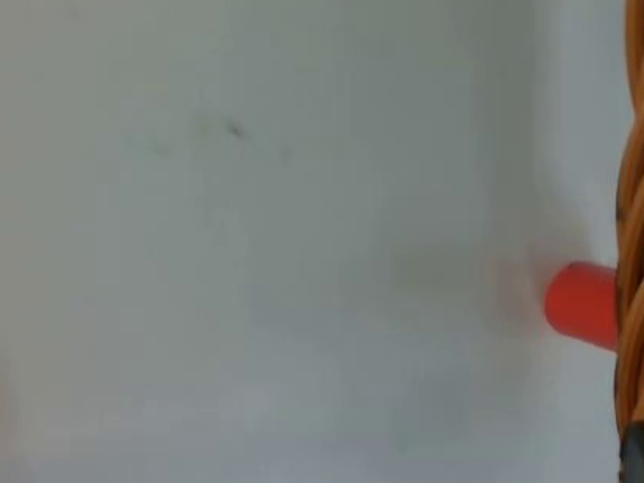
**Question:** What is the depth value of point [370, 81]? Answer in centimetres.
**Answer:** Roughly 31.6 centimetres.

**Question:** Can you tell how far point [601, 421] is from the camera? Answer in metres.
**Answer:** The depth is 0.376 metres.

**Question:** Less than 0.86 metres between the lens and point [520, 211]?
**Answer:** Yes.

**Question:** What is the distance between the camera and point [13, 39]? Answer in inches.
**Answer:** I'd estimate 10.6 inches.

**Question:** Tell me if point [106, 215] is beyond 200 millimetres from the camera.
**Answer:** Yes.

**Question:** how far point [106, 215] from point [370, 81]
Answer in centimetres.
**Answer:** The distance is about 9.7 centimetres.

